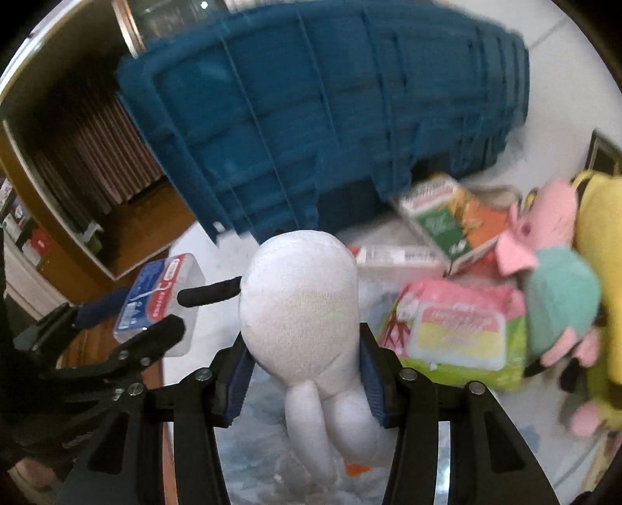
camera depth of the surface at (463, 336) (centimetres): 16.7
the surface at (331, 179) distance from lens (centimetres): 22.0
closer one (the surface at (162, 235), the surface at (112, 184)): surface at (162, 235)
